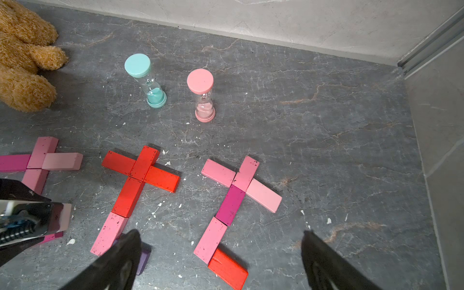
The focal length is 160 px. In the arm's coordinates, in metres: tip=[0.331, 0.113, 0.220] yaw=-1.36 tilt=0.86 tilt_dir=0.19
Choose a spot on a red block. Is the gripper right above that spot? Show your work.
Red block: at (226, 268)
Spot straight below the gripper: (222, 224)
Offset right in the picture: about 0.007 m
Offset up in the picture: about -0.058 m
Picture right, in the arm's axes = (cos(yaw), sin(yaw)) = (cos(-1.36), sin(-1.36)) = (0.209, -0.978)
Picture up, in the arm's axes = (-sin(yaw), cos(yaw)) = (0.978, 0.209)
Move = offset right * picture right + offset up * picture up = 0.007 * (0.209, -0.978) + (-0.058) * (0.978, 0.209) = (-0.055, -0.019) m
Goal = tip + move = (0.331, 0.113) + (-0.055, -0.019) = (0.276, 0.094) m
Length of the move = sqrt((-0.055)^2 + (-0.019)^2) = 0.058 m
Lined up (within 0.02 m)? 0.058 >= 0.02, so no
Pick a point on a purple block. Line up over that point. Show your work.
Purple block: at (235, 194)
Spot straight below the gripper: (222, 224)
Offset right in the picture: about 0.024 m
Offset up in the picture: about 0.046 m
Picture right, in the arm's axes = (cos(yaw), sin(yaw)) = (cos(-1.36), sin(-1.36)) = (0.209, -0.978)
Picture up, in the arm's axes = (-sin(yaw), cos(yaw)) = (0.978, 0.209)
Move = offset right * picture right + offset up * picture up = 0.024 * (0.209, -0.978) + 0.046 * (0.978, 0.209) = (0.050, -0.014) m
Goal = tip + move = (0.331, 0.113) + (0.050, -0.014) = (0.381, 0.099) m
Length of the move = sqrt(0.050^2 + (-0.014)^2) = 0.052 m
Lined up to begin with (within 0.02 m)? 0.052 >= 0.02, so no
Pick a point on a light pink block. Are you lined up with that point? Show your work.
Light pink block: at (57, 161)
Spot straight below the gripper: (222, 224)
Offset right in the picture: about -0.312 m
Offset up in the picture: about 0.100 m
Picture right, in the arm's axes = (cos(yaw), sin(yaw)) = (cos(-1.36), sin(-1.36)) = (0.209, -0.978)
Picture up, in the arm's axes = (-sin(yaw), cos(yaw)) = (0.978, 0.209)
Move = offset right * picture right + offset up * picture up = -0.312 * (0.209, -0.978) + 0.100 * (0.978, 0.209) = (0.033, 0.326) m
Goal = tip + move = (0.331, 0.113) + (0.033, 0.326) = (0.364, 0.439) m
Length of the move = sqrt(0.033^2 + 0.326^2) = 0.328 m
Lined up (within 0.02 m)? 0.328 >= 0.02, so no
